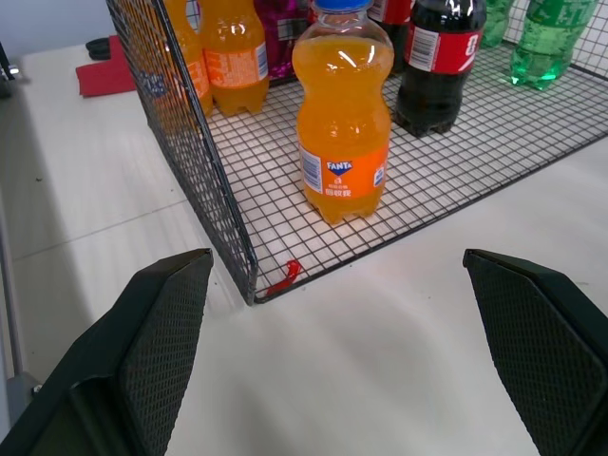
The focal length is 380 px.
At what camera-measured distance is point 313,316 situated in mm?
234

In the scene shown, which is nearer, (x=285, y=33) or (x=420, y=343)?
(x=420, y=343)

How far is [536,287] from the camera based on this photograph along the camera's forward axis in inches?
2.88

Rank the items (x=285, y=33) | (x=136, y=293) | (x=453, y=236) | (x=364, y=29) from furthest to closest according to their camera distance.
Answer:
(x=285, y=33), (x=453, y=236), (x=364, y=29), (x=136, y=293)

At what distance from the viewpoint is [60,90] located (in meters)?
0.435

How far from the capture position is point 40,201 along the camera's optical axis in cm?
31.3

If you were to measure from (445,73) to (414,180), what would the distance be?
92 mm

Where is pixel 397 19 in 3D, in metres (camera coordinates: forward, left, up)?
(0.355, -0.090, 0.201)

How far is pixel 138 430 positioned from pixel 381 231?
242mm

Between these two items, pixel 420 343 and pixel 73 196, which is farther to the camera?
pixel 73 196

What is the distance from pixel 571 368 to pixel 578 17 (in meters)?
0.435

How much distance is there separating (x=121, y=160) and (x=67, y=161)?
0.052 meters

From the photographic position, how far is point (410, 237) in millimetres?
280

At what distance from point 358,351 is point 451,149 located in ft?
0.744

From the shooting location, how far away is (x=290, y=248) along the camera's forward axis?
0.898 ft

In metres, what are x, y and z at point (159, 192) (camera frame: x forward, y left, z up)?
(0.317, 0.122, 0.032)

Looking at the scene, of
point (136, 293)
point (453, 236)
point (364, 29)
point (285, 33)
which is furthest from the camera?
point (285, 33)

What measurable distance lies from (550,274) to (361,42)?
0.550 feet

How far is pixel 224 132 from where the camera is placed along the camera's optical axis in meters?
0.380

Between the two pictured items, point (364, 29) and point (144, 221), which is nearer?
point (364, 29)

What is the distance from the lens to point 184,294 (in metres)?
0.083

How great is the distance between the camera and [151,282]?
75mm

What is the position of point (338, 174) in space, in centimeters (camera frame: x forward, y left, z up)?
(24.7, -2.3, 3.6)
